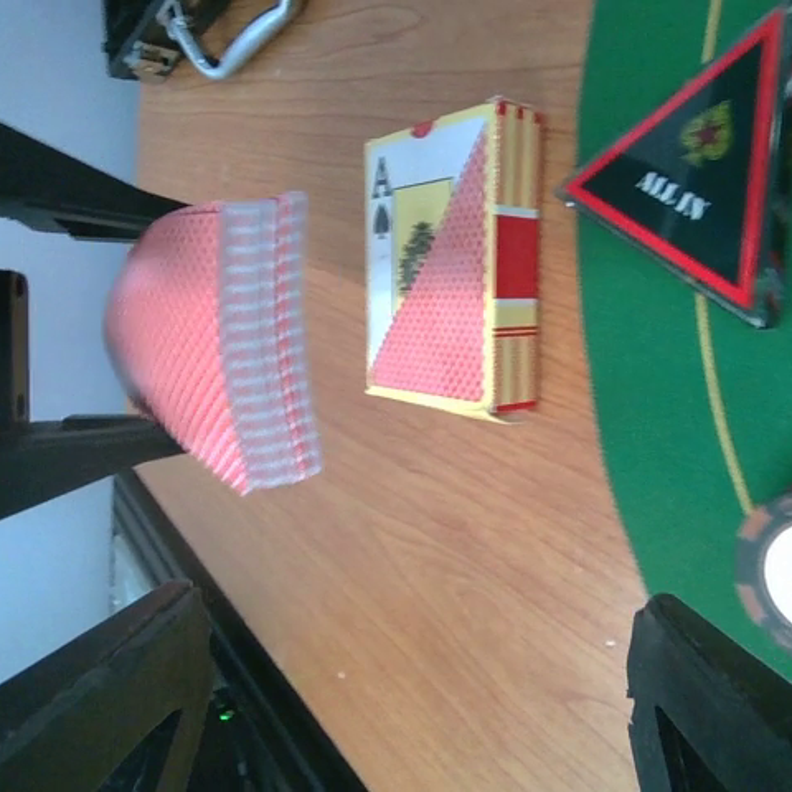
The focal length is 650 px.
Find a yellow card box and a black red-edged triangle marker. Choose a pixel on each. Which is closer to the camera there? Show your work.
Yellow card box: pixel (452, 182), depth ~ 19.6 cm
Black red-edged triangle marker: pixel (693, 182), depth ~ 14.8 cm
Comparison: 14.8 < 19.6
Answer: black red-edged triangle marker
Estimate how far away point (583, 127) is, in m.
0.181
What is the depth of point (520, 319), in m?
0.196
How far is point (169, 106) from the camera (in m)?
0.423
